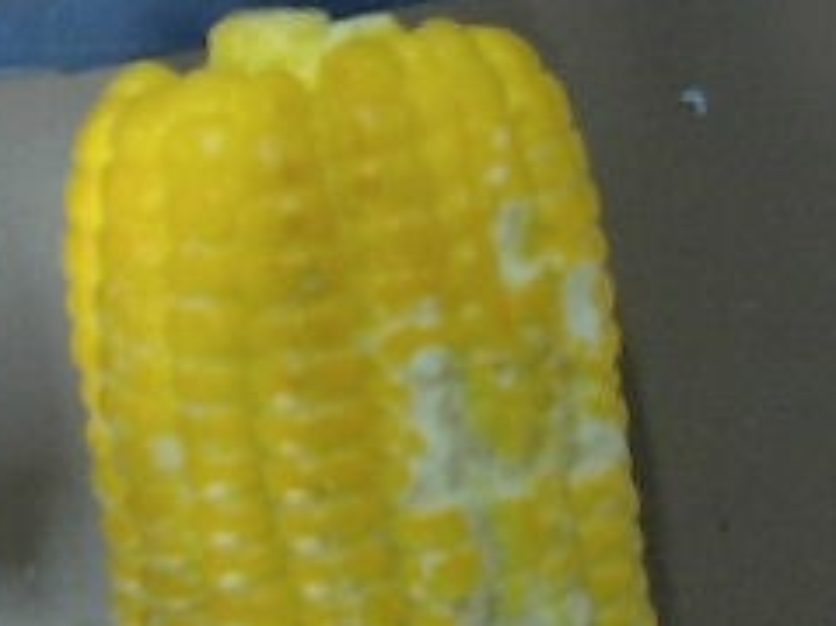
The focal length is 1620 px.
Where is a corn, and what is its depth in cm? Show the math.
Pixel: (344, 288)
Opposite edges: (107, 526), (627, 460)
Span in the image = sqrt((627 - 107)^2 + (526 - 460)^2) = 524 px
Actual span: about 4.8 cm
Distance = focal length * actual span / span in the image = 1620 * 4.8 / 524 = 14.8 cm
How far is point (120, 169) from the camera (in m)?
0.147
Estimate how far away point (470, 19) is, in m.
0.181
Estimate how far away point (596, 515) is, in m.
0.145
